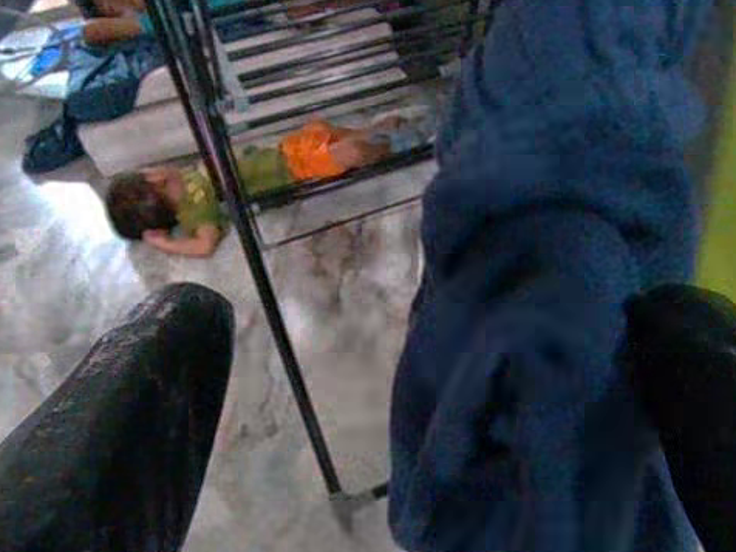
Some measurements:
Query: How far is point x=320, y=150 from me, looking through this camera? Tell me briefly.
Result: Point x=320, y=150 lies at roughly 47.5 in from the camera.
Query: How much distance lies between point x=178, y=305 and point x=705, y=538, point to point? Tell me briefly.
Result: The segment joining point x=178, y=305 and point x=705, y=538 has a length of 2.9 in.
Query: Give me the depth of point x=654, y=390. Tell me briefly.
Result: Seen from the camera, point x=654, y=390 lies at a depth of 3.3 in.
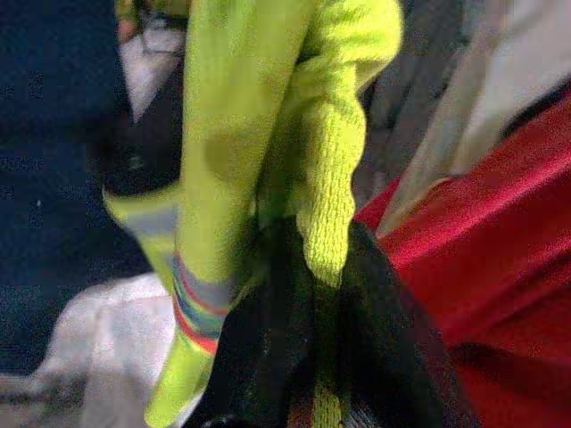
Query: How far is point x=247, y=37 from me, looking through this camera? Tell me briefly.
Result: Point x=247, y=37 lies at roughly 2.5 in from the camera.
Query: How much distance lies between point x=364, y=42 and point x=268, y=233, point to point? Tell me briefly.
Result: The segment joining point x=364, y=42 and point x=268, y=233 has a length of 1.7 in.
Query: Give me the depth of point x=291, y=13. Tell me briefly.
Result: Seen from the camera, point x=291, y=13 lies at a depth of 2.4 in.
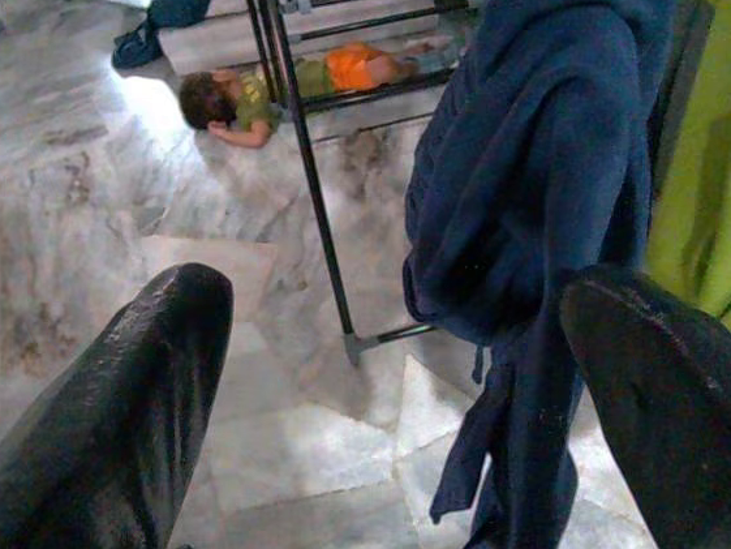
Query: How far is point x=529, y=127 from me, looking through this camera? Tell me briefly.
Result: Point x=529, y=127 lies at roughly 5.5 in from the camera.
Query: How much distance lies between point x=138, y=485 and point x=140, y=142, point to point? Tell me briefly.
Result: The segment joining point x=138, y=485 and point x=140, y=142 has a length of 55.5 in.
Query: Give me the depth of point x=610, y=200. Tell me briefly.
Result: Seen from the camera, point x=610, y=200 lies at a depth of 4.8 in.
